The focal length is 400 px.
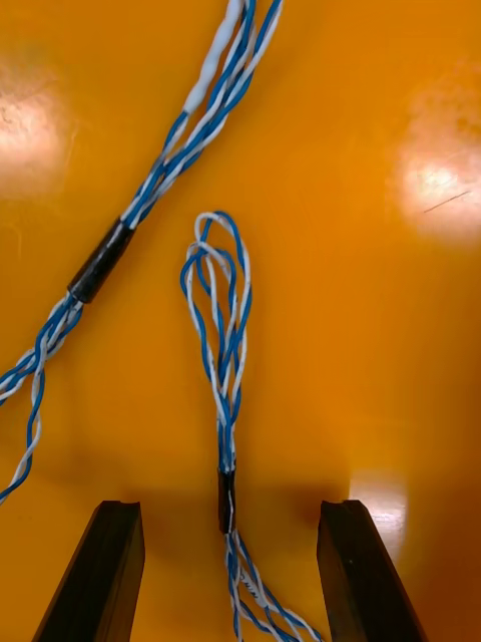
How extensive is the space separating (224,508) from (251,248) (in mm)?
65

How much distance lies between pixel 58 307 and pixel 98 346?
0.01m

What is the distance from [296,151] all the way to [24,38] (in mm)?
57

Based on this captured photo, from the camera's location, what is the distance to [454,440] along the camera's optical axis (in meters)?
0.10

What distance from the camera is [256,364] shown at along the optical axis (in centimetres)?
9.4

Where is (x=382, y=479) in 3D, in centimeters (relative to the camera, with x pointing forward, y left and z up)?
(10.3, -3.9, -4.2)

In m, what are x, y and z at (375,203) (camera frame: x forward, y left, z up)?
(0.084, -0.031, 0.025)

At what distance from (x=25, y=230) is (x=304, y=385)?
0.237ft

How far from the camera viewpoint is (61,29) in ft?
0.25

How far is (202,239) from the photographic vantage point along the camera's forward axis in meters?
0.09

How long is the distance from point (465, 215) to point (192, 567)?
0.374 feet

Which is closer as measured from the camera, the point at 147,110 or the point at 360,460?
the point at 147,110

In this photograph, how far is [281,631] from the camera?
116 mm

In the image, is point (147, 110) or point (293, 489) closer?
point (147, 110)

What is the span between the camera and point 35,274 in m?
0.09

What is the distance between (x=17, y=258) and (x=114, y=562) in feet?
0.22

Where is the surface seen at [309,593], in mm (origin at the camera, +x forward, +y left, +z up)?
(113, -22, -79)

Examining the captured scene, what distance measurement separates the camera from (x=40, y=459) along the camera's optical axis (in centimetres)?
10.1

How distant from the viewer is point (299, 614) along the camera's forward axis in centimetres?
11.6

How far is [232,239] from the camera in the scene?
0.09 metres
